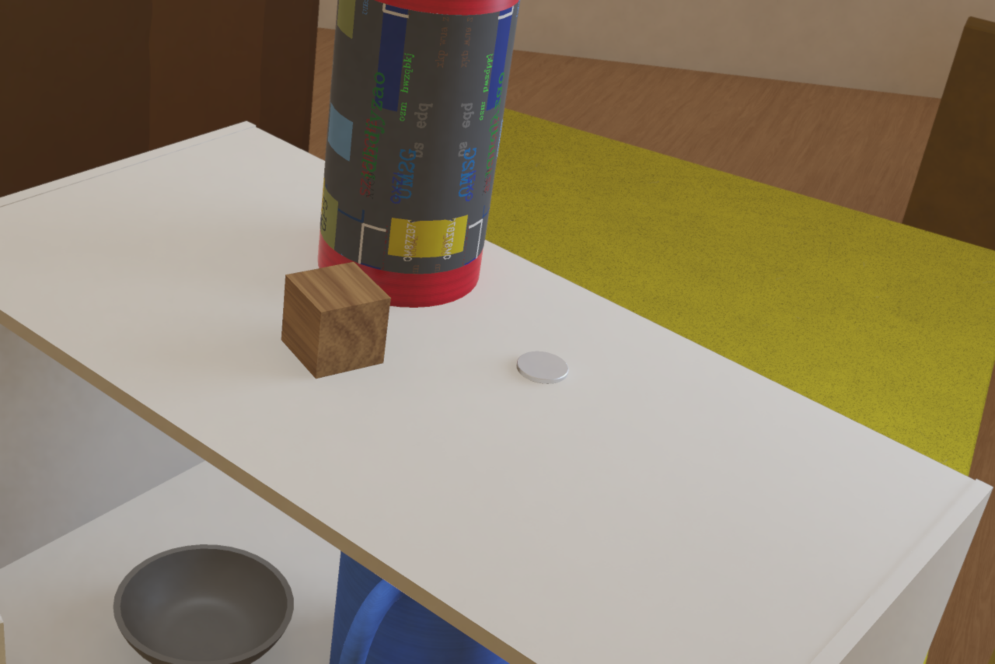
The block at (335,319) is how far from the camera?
About 484 mm

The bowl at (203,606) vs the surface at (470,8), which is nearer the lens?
The surface at (470,8)

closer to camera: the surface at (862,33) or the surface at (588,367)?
The surface at (588,367)

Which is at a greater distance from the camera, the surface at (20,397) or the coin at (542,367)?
The surface at (20,397)

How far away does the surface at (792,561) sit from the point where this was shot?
About 443 mm

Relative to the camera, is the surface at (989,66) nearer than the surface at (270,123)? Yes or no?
No

